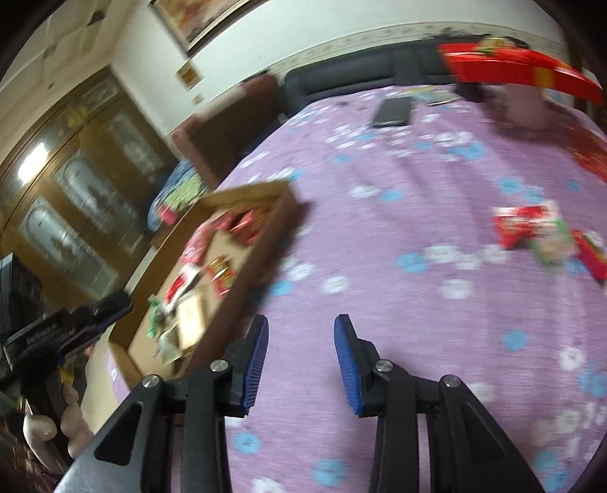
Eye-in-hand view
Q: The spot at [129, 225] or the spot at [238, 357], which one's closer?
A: the spot at [238, 357]
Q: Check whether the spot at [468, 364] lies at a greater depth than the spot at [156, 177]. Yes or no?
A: no
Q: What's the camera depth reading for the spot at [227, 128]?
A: 1.3 m
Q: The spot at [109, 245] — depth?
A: 2.3 m
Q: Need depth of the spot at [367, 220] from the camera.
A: 0.2 m
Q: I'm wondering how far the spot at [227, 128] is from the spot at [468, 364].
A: 1.6 m
